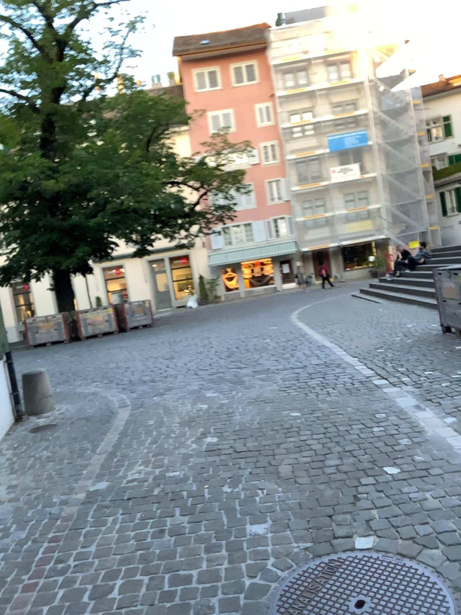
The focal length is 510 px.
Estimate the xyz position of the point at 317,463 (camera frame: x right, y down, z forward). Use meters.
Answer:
(0.58, 1.07, 3.39)

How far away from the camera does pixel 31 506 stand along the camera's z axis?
128 inches

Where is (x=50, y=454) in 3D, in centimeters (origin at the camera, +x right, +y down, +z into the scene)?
(-145, 124, 417)

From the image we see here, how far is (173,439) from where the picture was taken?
4.18 m

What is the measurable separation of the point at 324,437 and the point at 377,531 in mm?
1394

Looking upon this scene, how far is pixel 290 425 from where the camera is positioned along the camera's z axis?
13.9 ft

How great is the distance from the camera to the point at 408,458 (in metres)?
3.26

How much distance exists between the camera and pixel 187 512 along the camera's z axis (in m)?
2.93

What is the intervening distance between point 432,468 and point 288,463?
35.5 inches

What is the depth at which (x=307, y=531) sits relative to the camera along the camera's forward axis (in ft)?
8.41

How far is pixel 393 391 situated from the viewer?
4797 millimetres

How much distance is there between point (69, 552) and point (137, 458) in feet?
3.98

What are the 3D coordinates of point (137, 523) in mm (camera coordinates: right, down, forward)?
(-516, 1243, 2871)

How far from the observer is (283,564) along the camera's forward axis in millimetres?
2311

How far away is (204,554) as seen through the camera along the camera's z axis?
2.47 m
